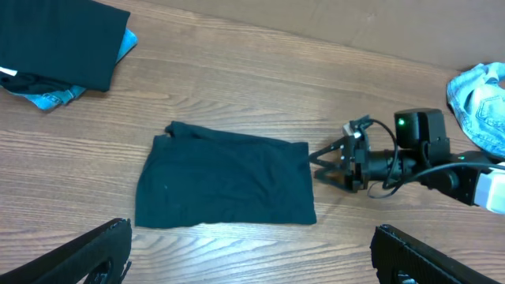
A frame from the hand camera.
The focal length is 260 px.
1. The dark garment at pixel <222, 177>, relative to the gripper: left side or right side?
left
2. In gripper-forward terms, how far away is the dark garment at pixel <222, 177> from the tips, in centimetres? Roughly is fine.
35
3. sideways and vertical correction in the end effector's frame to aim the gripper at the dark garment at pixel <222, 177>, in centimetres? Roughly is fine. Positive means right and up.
[-6, -21]
